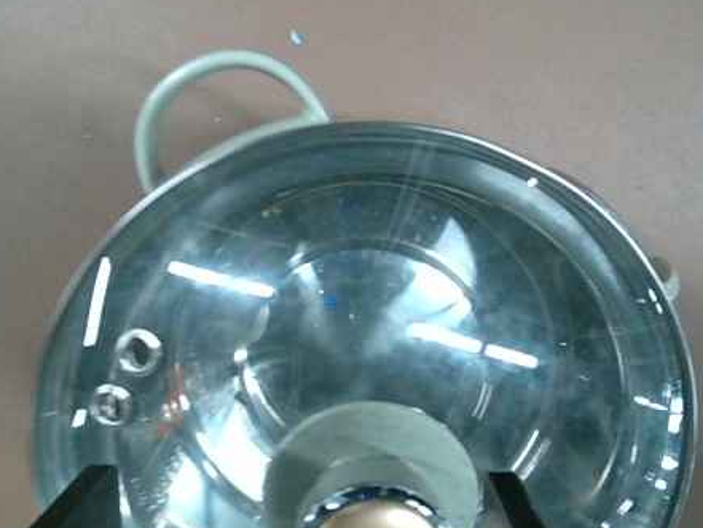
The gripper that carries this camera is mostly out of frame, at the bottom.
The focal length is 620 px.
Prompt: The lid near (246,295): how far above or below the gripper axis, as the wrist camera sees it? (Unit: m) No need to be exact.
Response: up: 0.05

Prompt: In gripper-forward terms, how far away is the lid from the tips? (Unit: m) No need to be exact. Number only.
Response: 0.07

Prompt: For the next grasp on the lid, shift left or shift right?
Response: left

